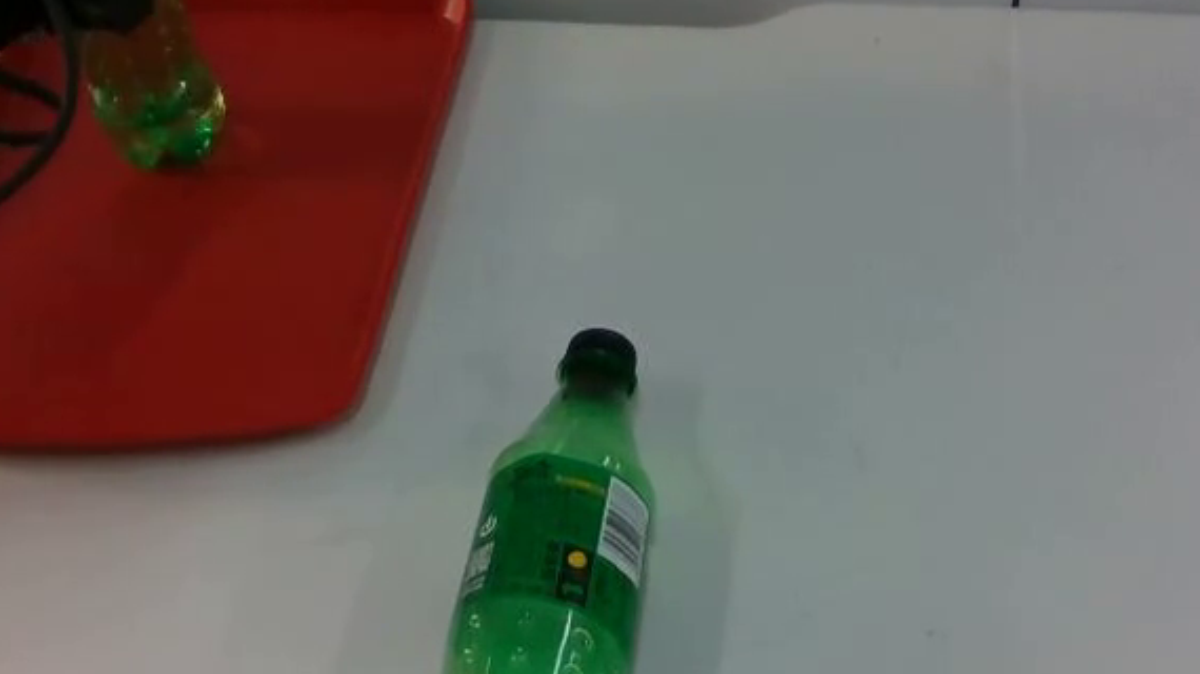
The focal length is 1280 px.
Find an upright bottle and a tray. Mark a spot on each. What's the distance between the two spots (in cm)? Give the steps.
Upright bottle: at (150, 97), depth ~ 62.5 cm
Tray: at (177, 289), depth ~ 59.5 cm
Gap in the image plane ~ 10.0 cm
Depth gap = 62.5 - 59.5 = 3.0 cm
Straight-line distance = sqrt(gap in the image plane**2 + depth gap**2) = sqrt(10.0**2 + 3.0**2) = 10.4 cm
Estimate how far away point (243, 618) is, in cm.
47.8
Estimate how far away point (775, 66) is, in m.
0.69
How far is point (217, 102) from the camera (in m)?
0.66
